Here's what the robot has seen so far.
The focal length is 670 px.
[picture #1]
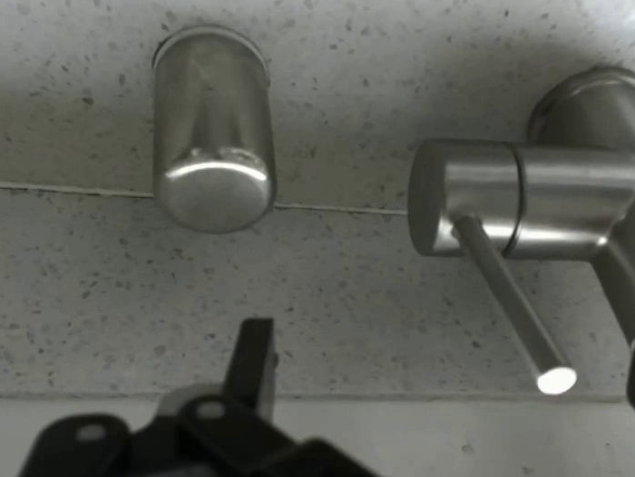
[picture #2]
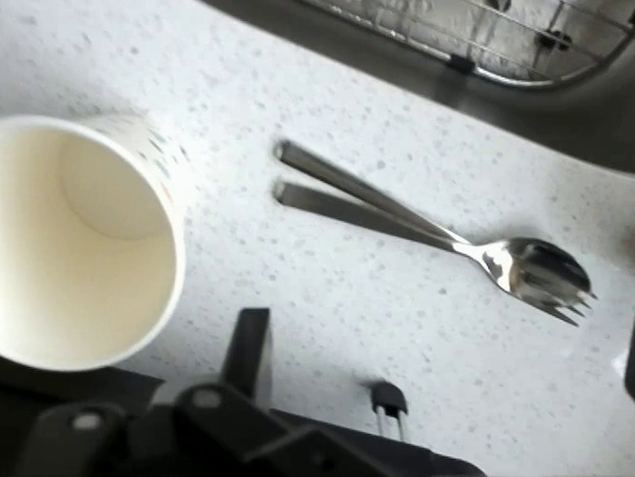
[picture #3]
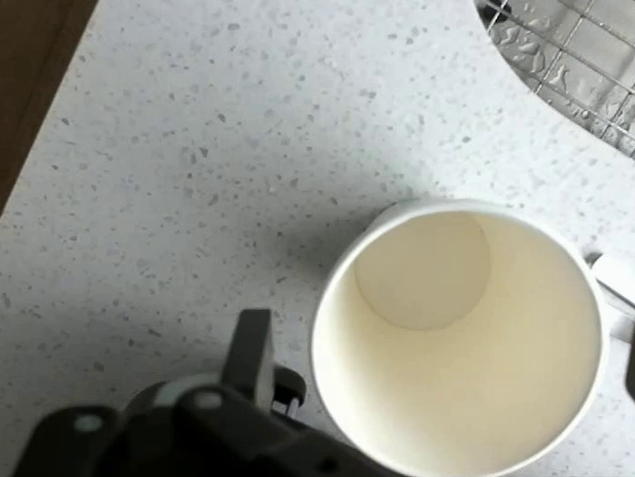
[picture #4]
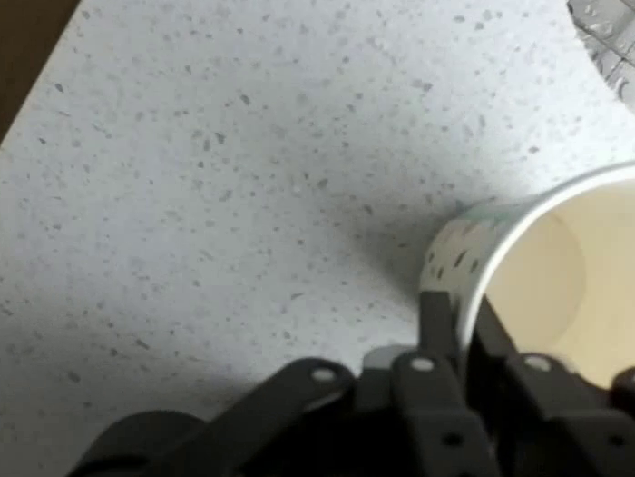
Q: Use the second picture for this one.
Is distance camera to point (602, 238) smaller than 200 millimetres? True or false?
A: False
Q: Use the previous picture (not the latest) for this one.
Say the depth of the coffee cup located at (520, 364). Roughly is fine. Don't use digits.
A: Two hundred thirty-seven millimetres
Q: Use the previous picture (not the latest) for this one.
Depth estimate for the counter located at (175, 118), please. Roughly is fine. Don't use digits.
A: Two hundred ninety-eight millimetres
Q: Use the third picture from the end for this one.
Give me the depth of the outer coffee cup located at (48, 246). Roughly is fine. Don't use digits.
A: Two hundred ninety-three millimetres
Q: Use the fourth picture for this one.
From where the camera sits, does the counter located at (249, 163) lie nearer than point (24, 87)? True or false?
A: True
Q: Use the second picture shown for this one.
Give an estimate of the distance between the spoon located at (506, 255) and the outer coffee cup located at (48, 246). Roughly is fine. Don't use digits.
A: Two hundred sixteen millimetres
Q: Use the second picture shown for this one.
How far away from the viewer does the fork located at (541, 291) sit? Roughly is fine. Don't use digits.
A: Three hundred twenty-nine millimetres
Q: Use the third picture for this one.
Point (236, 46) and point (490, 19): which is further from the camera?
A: Point (490, 19)
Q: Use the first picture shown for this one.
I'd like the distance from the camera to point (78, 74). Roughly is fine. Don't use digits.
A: Two hundred sixty-three millimetres
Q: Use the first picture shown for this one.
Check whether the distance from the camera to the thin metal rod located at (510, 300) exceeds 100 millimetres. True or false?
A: True
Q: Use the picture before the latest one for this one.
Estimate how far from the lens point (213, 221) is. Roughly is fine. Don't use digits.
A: Three hundred six millimetres
